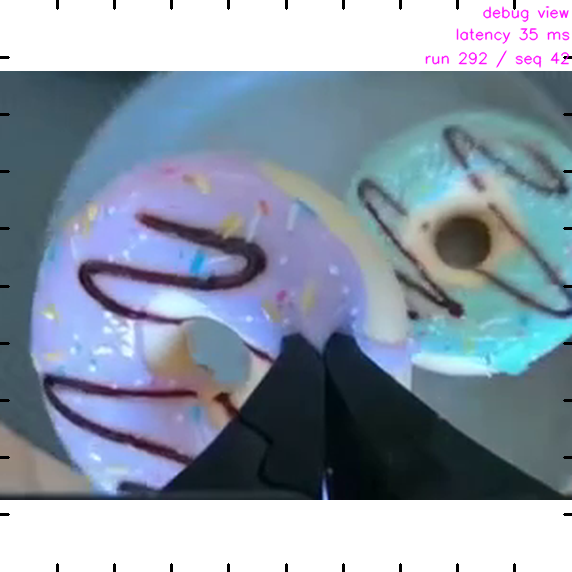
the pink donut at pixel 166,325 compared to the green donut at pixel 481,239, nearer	the pink donut
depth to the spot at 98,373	128 mm
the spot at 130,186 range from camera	126 mm
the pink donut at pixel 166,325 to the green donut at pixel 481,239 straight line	113 mm
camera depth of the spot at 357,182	198 mm
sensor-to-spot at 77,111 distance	255 mm
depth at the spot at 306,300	118 mm
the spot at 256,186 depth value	122 mm
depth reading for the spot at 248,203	122 mm
